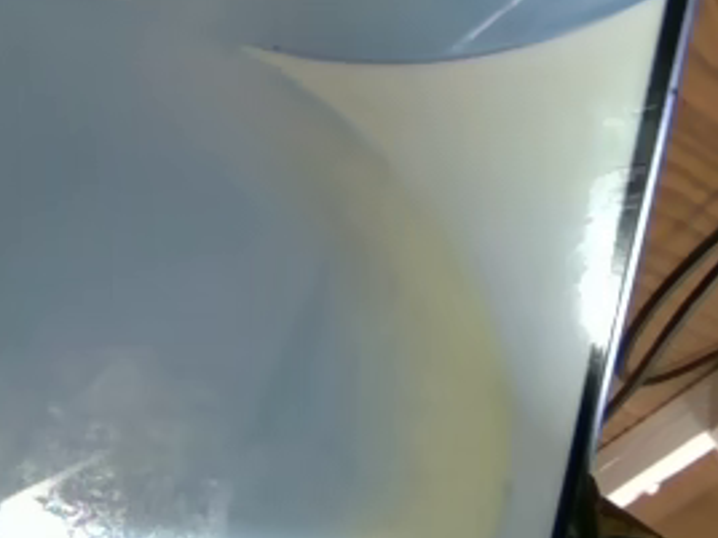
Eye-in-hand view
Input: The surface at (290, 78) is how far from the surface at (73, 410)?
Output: About 3.6 centimeters.
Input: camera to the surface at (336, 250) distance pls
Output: About 7.3 centimeters.
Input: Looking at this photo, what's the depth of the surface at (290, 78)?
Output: About 6.6 centimeters.
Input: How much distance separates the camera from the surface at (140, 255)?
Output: About 7.1 centimeters.
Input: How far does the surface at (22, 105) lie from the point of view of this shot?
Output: About 6.4 centimeters.
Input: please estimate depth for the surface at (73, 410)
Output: About 7.7 centimeters.
